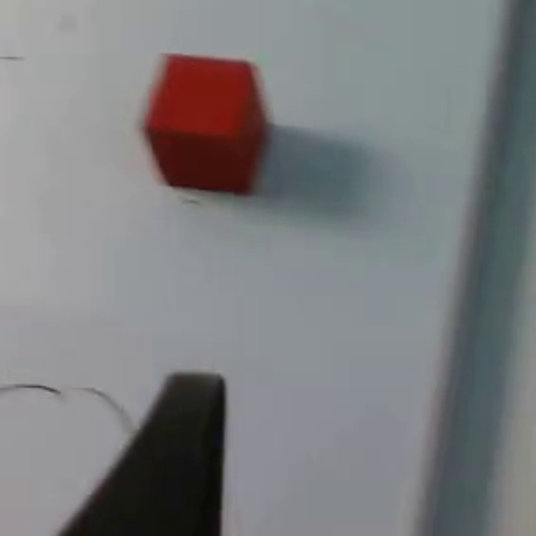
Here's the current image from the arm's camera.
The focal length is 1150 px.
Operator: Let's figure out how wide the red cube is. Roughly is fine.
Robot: Around 6 centimetres
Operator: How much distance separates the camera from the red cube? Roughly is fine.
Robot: Around 58 centimetres
